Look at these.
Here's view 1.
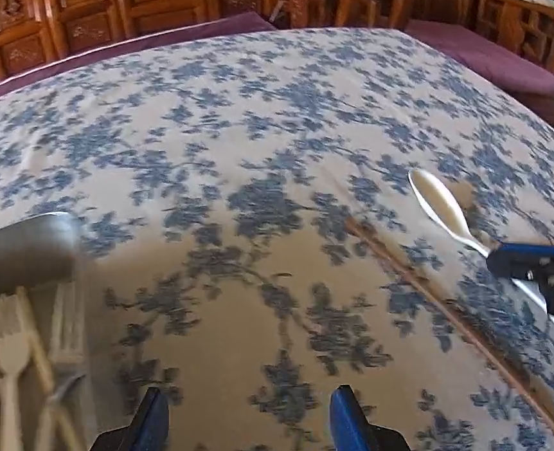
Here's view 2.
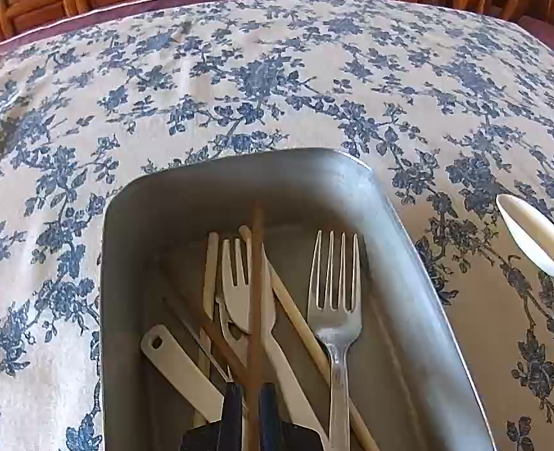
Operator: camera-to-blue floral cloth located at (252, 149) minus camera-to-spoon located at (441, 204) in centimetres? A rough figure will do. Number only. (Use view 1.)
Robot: 6
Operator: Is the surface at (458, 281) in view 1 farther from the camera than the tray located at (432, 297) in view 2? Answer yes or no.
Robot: Yes
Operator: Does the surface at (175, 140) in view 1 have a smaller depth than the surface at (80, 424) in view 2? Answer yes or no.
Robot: No
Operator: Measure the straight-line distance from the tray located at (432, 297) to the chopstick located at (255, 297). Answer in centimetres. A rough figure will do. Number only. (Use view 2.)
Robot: 8
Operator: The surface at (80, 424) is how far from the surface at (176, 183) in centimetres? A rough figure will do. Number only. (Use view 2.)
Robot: 12
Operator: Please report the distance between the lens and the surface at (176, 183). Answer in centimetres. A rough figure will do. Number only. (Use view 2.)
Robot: 19
